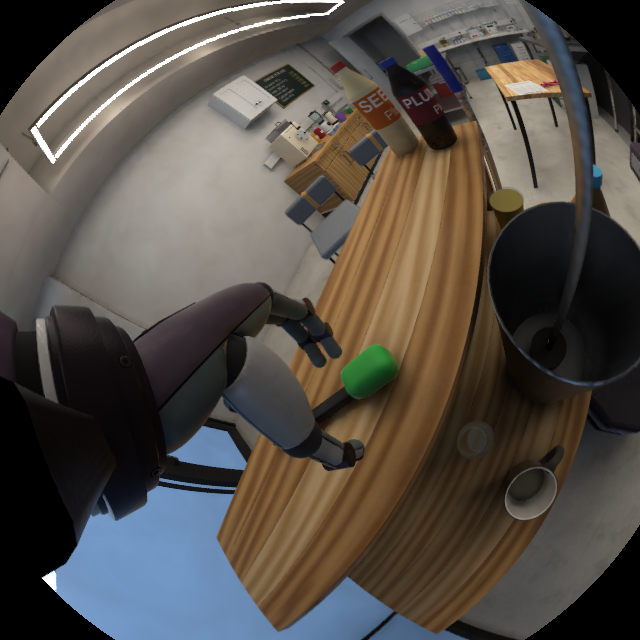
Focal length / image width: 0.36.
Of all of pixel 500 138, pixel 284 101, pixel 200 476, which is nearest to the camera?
pixel 200 476

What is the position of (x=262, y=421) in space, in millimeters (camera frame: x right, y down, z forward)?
(-23, 40, 83)

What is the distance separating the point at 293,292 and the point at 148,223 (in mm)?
1723

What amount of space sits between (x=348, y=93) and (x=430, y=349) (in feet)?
1.65

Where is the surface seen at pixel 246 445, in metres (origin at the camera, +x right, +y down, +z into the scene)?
(-0.707, 1.208, 1.899)

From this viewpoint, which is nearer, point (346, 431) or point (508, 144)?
point (346, 431)

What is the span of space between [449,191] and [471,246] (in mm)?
124

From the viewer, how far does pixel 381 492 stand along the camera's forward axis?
176mm

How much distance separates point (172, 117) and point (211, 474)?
3.35 m

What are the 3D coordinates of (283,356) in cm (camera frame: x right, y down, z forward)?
(-34.7, 34.7, 214.2)

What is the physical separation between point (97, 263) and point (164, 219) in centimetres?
78.1

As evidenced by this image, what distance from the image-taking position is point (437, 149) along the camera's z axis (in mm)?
324

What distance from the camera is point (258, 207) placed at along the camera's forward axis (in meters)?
2.27

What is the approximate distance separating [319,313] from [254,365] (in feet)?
0.96

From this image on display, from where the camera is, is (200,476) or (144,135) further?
(144,135)

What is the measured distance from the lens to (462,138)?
0.29 m

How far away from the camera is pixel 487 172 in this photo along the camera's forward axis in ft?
1.21

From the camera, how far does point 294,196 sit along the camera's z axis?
99.31 inches

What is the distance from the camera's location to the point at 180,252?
184.7 centimetres

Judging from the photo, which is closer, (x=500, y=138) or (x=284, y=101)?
(x=500, y=138)

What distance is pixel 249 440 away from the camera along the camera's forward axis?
76.97 inches

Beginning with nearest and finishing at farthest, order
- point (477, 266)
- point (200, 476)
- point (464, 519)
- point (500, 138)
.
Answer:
point (477, 266)
point (464, 519)
point (200, 476)
point (500, 138)

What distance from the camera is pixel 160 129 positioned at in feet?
4.50
